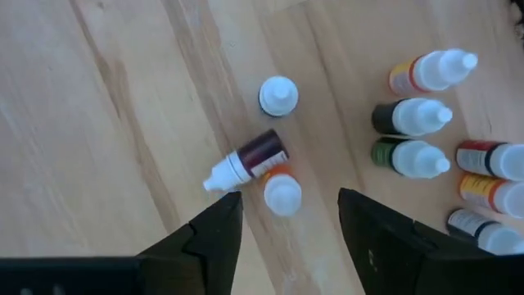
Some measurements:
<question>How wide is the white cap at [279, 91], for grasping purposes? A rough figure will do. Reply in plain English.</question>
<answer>Roughly 17 millimetres.</answer>
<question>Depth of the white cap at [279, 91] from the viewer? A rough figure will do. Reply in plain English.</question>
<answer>It's roughly 112 millimetres from the lens.</answer>
